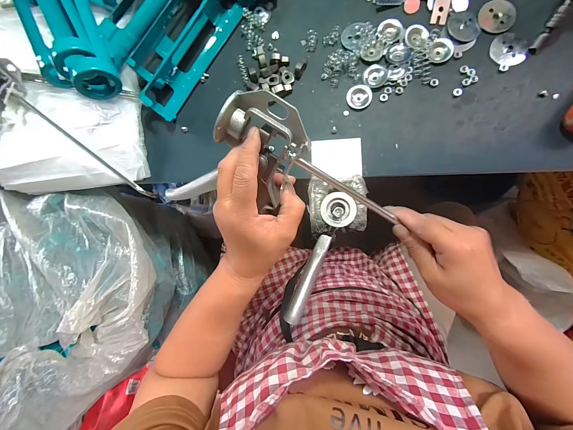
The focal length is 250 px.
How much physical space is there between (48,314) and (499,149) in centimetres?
72.9

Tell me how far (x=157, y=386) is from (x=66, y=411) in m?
0.178

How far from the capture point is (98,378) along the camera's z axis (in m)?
0.327

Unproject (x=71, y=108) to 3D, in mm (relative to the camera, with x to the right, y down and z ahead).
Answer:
(-347, -172, 399)

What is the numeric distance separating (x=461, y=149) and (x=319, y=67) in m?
0.235

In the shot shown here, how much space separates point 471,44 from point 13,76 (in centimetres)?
70.1

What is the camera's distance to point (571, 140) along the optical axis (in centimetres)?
33.0

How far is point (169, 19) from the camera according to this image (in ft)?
1.285

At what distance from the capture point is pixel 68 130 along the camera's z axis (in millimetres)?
397

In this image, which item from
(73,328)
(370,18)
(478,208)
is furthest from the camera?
(478,208)

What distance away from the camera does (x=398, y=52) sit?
0.356 m

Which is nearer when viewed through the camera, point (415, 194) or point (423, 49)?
point (423, 49)

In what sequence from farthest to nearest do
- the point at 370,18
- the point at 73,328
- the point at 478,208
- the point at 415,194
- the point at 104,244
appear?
the point at 415,194
the point at 478,208
the point at 104,244
the point at 370,18
the point at 73,328

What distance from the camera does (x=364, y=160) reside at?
1.172 ft

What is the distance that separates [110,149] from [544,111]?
631 millimetres

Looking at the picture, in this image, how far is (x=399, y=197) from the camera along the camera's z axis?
1.022 metres

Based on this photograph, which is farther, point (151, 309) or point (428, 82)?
point (151, 309)

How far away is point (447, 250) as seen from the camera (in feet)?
0.717

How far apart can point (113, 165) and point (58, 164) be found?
99 mm

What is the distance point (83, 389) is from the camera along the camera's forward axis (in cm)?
31.7

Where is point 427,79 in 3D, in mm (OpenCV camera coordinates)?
(200, -192, 351)

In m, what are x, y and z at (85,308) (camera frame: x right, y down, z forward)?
(-0.284, 0.132, 0.351)

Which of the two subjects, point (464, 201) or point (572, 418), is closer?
point (572, 418)
